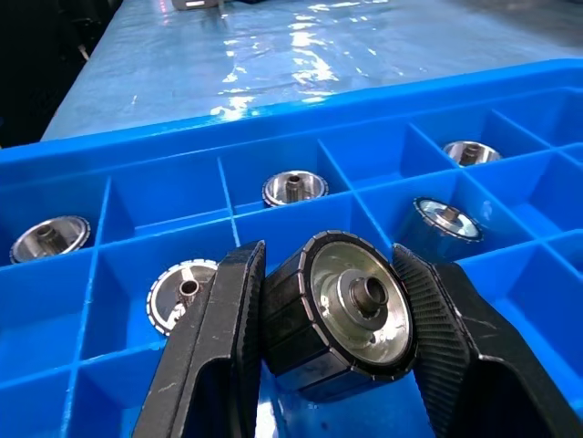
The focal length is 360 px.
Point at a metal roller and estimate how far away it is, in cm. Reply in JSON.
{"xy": [337, 326], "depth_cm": 7.6}
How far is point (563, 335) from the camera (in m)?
0.130
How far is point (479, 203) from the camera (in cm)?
15.9
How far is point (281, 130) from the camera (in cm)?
18.2
